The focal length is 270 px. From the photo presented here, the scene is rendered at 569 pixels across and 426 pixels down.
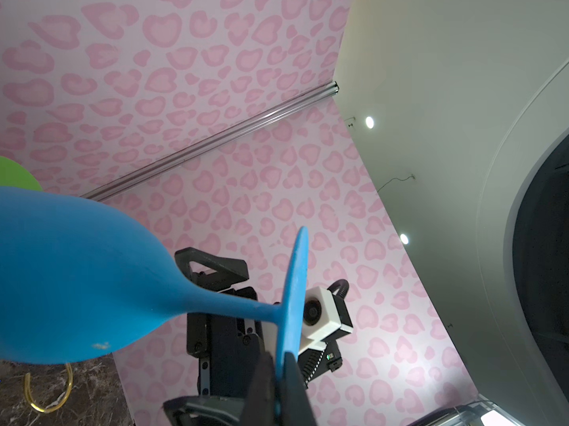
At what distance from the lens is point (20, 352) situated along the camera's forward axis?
10.6 cm

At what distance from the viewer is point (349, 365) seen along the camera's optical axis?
831mm

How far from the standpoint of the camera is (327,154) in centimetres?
92.3

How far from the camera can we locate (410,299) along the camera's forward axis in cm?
86.7

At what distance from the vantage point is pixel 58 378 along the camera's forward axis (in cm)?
55.8

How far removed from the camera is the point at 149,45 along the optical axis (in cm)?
50.5

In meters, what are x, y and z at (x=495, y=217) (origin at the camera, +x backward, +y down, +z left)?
(-1.938, 0.034, -1.486)

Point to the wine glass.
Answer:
(27, 272)

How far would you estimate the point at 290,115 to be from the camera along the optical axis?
930mm

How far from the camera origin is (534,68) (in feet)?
4.402

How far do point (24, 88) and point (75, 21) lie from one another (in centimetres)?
16.2

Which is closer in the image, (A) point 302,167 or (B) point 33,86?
(B) point 33,86

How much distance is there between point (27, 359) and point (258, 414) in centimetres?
11.5

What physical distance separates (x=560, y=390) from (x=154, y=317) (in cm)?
312.7

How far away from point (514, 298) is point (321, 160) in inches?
85.40

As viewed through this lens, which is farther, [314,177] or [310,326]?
[314,177]

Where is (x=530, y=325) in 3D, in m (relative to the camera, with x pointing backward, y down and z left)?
(-2.101, 0.806, -1.874)

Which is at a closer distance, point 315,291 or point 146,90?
point 315,291
